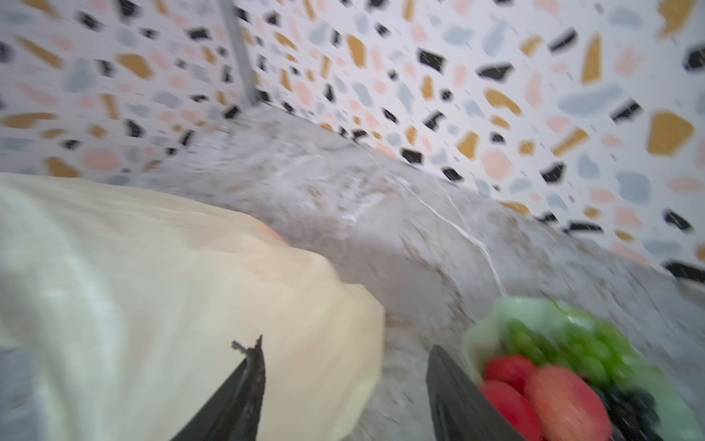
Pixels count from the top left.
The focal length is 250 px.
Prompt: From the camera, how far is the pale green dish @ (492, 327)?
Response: 30.7 cm.

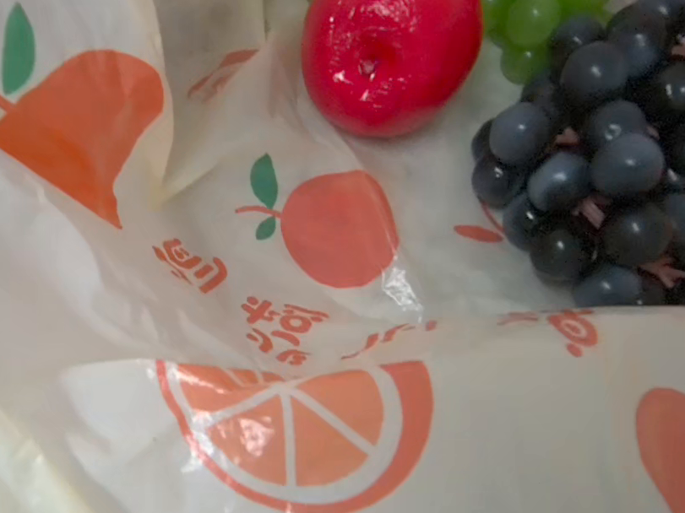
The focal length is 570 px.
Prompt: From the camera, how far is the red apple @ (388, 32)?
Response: 20.2 cm.

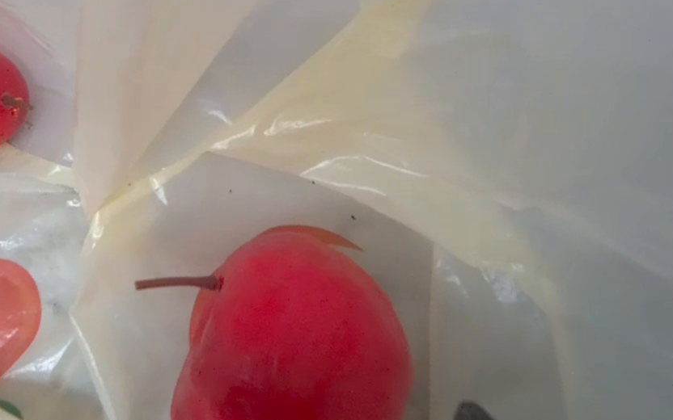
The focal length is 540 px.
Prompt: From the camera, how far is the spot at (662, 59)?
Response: 22.2 cm.

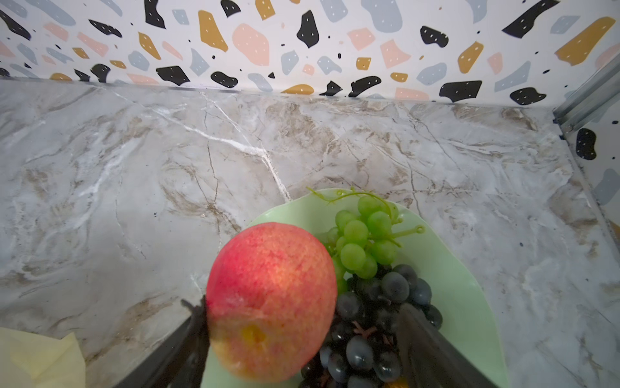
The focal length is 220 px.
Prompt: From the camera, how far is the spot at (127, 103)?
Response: 37.8 cm.

